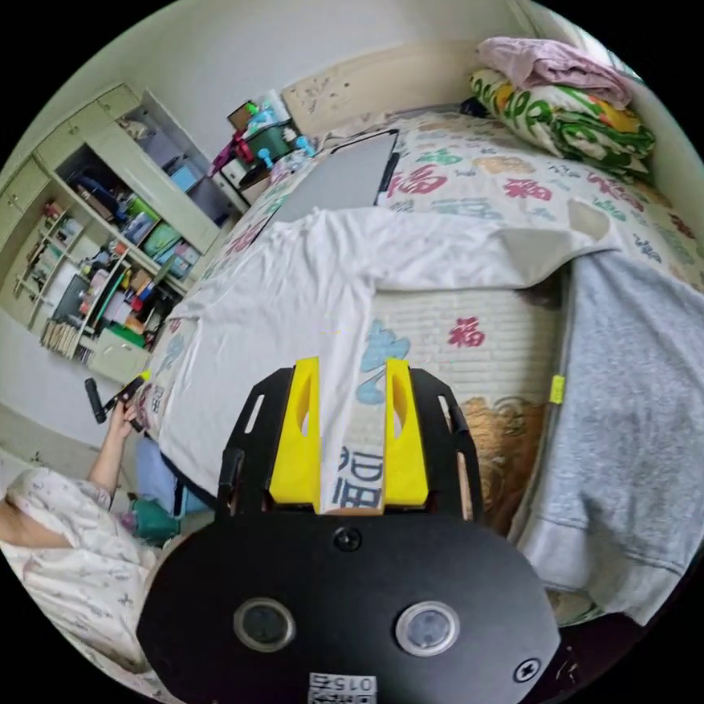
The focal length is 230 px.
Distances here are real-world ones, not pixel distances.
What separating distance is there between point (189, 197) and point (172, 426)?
3.67 metres

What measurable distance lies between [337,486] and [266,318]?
513 millimetres

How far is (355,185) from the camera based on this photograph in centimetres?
92.7

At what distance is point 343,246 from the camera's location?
668 mm

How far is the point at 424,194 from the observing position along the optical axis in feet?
2.33

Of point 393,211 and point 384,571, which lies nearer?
point 384,571

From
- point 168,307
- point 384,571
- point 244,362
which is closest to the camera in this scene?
point 384,571

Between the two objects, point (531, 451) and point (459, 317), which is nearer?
point (531, 451)

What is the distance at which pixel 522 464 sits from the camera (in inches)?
11.29

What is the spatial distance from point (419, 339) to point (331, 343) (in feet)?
0.64

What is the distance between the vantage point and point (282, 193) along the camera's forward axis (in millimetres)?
1389

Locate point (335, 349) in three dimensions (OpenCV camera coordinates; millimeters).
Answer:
(-37, -6, 506)

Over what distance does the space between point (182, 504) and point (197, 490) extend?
2.761 feet

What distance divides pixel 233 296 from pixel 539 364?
3.249 feet

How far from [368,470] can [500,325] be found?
0.39 m

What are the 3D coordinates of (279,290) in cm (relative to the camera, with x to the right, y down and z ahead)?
(-23.0, -20.0, 69.8)

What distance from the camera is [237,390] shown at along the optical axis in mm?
593

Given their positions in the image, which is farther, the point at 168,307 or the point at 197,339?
the point at 168,307

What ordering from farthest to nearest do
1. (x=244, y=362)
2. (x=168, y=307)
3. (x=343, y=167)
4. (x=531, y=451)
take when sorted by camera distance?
(x=168, y=307), (x=343, y=167), (x=244, y=362), (x=531, y=451)

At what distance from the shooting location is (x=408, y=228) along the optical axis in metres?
0.64

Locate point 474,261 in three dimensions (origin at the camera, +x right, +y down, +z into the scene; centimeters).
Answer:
(30.0, -22.8, 49.8)

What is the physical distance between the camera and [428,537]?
0.04 metres

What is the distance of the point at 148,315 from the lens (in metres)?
2.65
